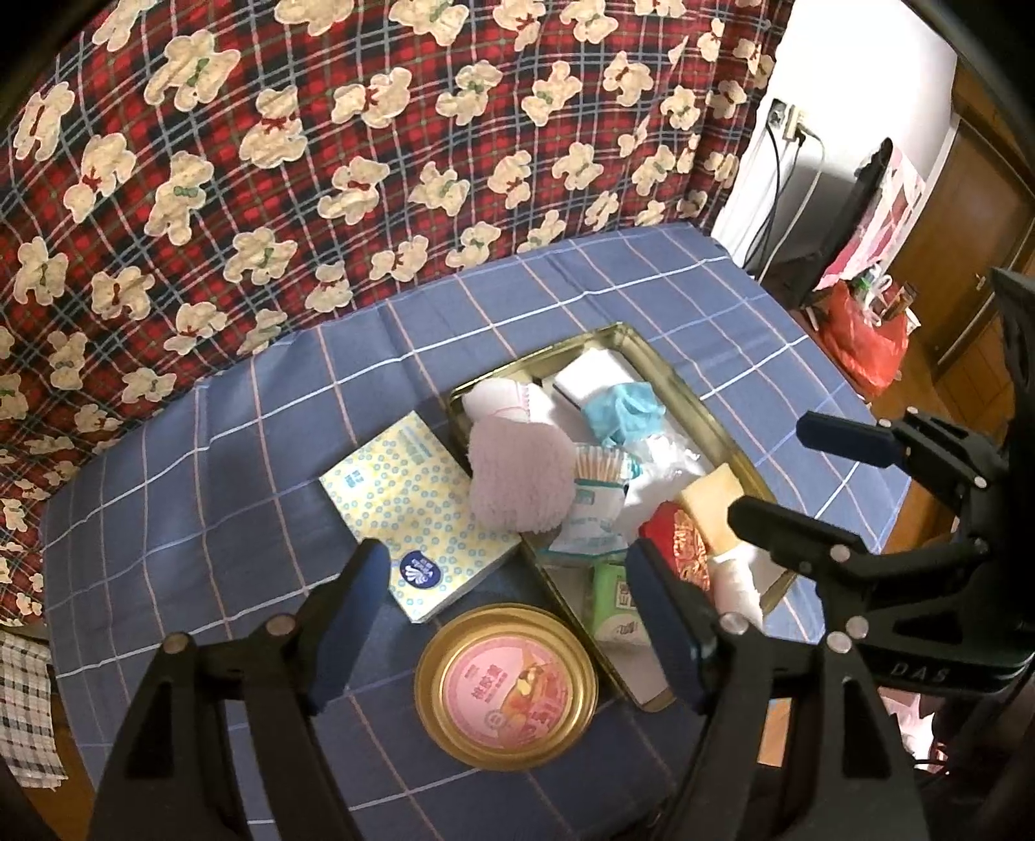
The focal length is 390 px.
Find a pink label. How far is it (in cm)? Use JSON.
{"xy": [508, 690], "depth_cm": 20.5}
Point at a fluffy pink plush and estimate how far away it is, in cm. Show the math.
Pixel: (522, 465)
Endpoints: (521, 423), (521, 531)
Apparent span = 531 − 423 = 108 px
Real span ≈ 6.7 cm
Distance = focal length × real span / apparent span = 390 × 6.7 / 108 = 24.2 cm
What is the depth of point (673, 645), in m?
0.076
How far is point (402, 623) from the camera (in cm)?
26.9
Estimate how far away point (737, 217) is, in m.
0.644
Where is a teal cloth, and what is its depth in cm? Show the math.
Pixel: (627, 413)
Endpoints: (614, 385), (635, 440)
Apparent span = √((635 − 614)² + (440 − 385)²) = 59 px
Real span ≈ 4.9 cm
Distance = focal length × real span / apparent span = 390 × 4.9 / 59 = 32.4 cm
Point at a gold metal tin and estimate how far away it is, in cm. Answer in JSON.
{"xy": [497, 620], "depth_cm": 23.2}
